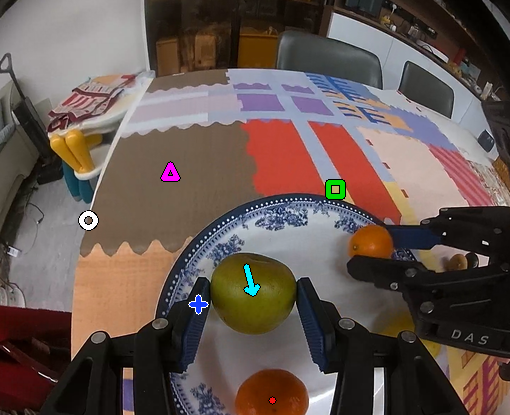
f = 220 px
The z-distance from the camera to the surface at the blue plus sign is 9 centimeters.
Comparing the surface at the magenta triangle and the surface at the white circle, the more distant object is the surface at the magenta triangle.
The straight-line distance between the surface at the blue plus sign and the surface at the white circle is 15 centimeters.
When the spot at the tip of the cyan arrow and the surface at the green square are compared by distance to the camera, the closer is the spot at the tip of the cyan arrow.
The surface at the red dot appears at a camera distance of 7 centimeters.
